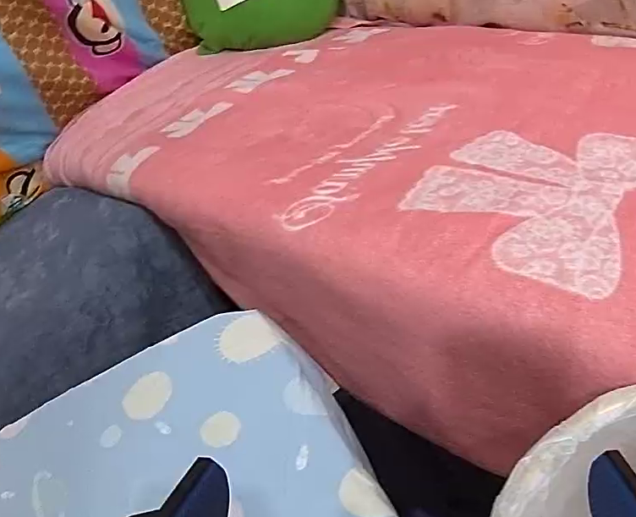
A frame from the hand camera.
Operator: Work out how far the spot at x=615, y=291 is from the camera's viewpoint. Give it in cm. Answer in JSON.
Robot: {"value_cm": 33.8}
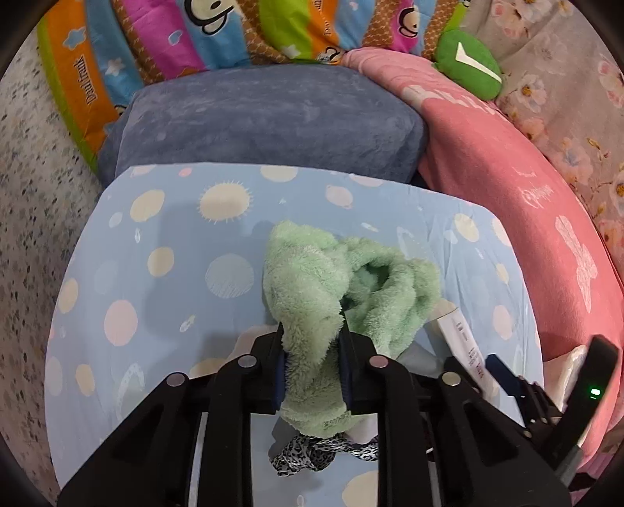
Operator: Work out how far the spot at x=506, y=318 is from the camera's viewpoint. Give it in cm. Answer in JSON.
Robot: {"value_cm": 23.7}
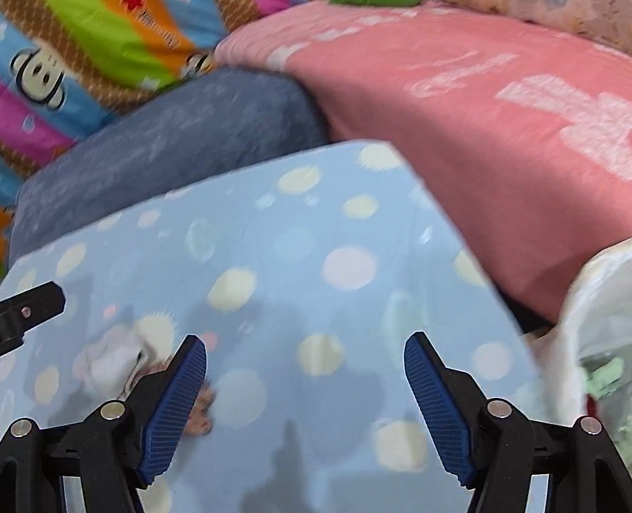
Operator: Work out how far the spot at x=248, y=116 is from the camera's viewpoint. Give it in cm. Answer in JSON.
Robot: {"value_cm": 63.0}
